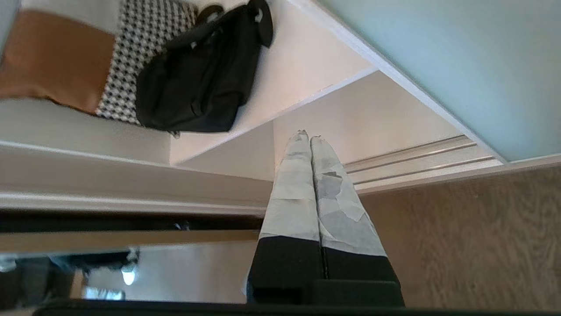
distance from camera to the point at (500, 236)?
about 70.1cm
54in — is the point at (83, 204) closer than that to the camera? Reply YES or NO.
YES
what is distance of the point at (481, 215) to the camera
about 73.5cm
